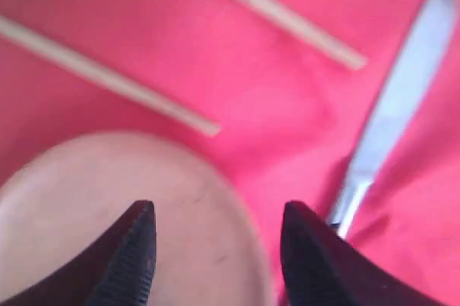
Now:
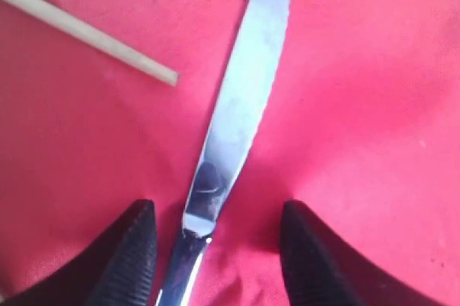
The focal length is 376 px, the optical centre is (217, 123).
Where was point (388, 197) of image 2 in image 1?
out of view
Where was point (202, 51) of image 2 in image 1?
[376, 52]
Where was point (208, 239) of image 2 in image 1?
[367, 188]
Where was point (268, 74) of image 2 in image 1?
[426, 73]
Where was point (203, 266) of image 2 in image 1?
[362, 203]
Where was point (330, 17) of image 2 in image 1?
out of view
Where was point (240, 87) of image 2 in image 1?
[403, 80]
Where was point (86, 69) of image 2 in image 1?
[291, 59]
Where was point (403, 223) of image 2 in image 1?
out of view
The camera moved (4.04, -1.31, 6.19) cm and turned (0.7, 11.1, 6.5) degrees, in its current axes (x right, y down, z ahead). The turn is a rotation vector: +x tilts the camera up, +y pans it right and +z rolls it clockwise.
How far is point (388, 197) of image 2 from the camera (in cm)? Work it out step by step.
In image 1: out of view, so can't triangulate
Depth ≈ 12.7 cm
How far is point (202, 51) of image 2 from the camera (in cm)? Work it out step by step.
In image 1: (376, 52)
Lens distortion: small
Without the rotation = (376, 52) rotated by (-0.7, -11.1, -6.5) degrees = (288, 48)
Parallax in x = 288 − 202 = 86 px
Pixels from centre = 288 − 217 = 71 px
Depth = (focal length × move right − pixels from centre × move ahead) / parallax = (376 × 4.04 − 71 × 6.19) / 86 = (1519.04 − 439.49) / 86 = 1079.55 / 86 = 12.6 cm
